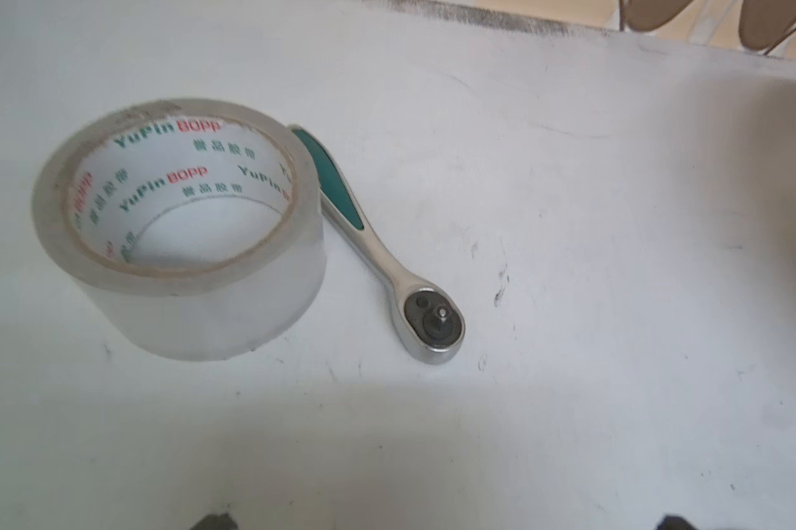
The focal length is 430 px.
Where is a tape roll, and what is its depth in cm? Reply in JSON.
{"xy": [176, 197], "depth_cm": 20.5}
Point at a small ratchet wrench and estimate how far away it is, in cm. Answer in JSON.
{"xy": [427, 320], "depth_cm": 18.1}
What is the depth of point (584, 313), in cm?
21.7
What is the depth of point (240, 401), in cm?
16.8
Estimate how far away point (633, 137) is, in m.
0.303
